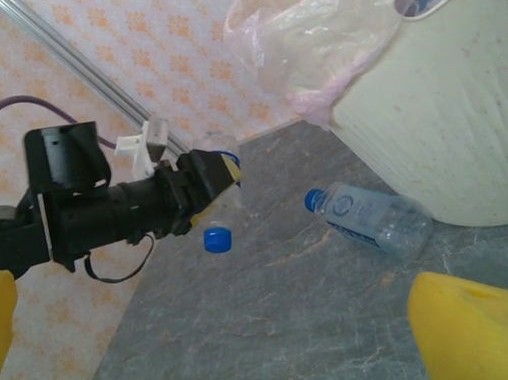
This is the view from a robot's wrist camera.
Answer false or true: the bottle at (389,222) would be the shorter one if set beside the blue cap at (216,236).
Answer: false
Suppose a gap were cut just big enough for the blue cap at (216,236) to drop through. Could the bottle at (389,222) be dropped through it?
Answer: no
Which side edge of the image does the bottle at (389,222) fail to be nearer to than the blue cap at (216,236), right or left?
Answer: left
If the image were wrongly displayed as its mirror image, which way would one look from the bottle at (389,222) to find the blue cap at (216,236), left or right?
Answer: right
